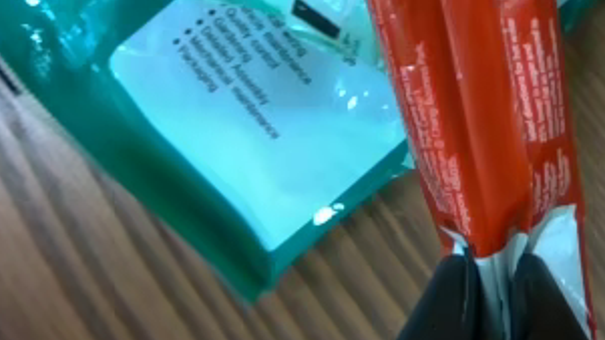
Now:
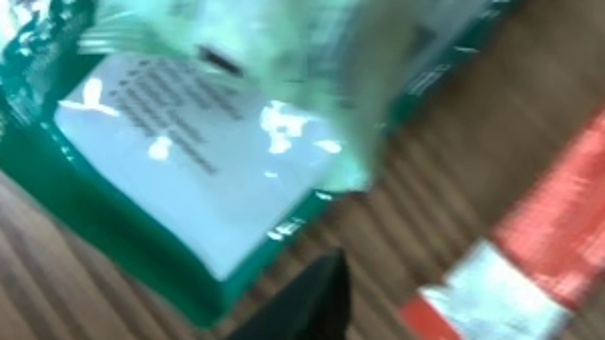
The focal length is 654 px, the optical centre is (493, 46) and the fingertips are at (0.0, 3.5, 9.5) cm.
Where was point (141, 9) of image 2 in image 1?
out of view
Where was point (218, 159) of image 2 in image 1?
[280, 123]
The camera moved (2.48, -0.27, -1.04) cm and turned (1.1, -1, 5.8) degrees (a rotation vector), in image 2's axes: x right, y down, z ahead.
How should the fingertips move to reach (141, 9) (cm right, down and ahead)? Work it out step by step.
Same point in image 1: out of view, so can't triangulate
Estimated depth ≈ 13.7 cm
Right of the camera = (x - centre x) · depth / focal length = (141 - 493) · 13.7 / 654 = -7.4 cm
Down from the camera = (y - centre y) · depth / focal length = (9 - 46) · 13.7 / 654 = -0.8 cm
Offset = (right, down, depth) - fingertips = (-7.4, -0.8, 13.7) - (0.0, 3.5, 9.5) = (-7.4, -4.3, 4.2) cm
Between the fingers? no
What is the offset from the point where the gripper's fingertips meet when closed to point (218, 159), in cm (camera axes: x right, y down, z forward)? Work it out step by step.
Same point in image 1: (280, 123)
Lens distortion: small
Corrected for the turn = (280, 123) rotated by (-1.1, 1, -5.8) degrees = (301, 156)
Parallax in x = 301 - 218 = 83 px
Pixels from centre = 301 - 493 = -192 px
Depth = (focal length · move right - pixels from centre · move ahead) / parallax = (654 · 2.48 - (-192) · (-1.04)) / 83 = (1621.92 - 199.68) / 83 = 1422.24 / 83 = 17.1 cm
Right of the camera = (x - centre x) · depth / focal length = (218 - 493) · 17.1 / 654 = -7.2 cm
Down from the camera = (y - centre y) · depth / focal length = (159 - 46) · 17.1 / 654 = 3.0 cm
Offset = (right, down, depth) - fingertips = (-7.2, 3.0, 17.1) - (0.0, 3.5, 9.5) = (-7.2, -0.5, 7.6) cm
Between the fingers? no
